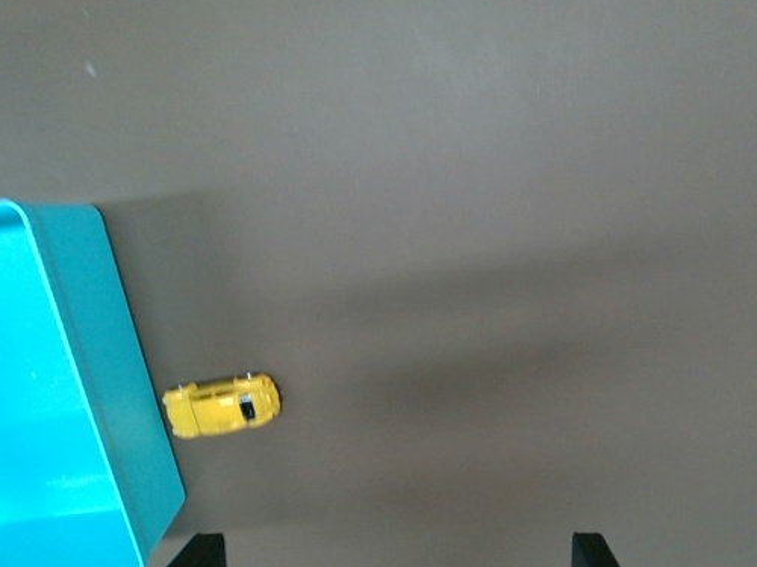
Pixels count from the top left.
1. Grasp planning: width of the yellow beetle car? No need to be exact.
About 50 millimetres
2. Guess the length of the yellow beetle car. No need to be exact.
About 106 millimetres
3. Can you tell how far the yellow beetle car is from the camera? No need to be exact.
About 532 millimetres
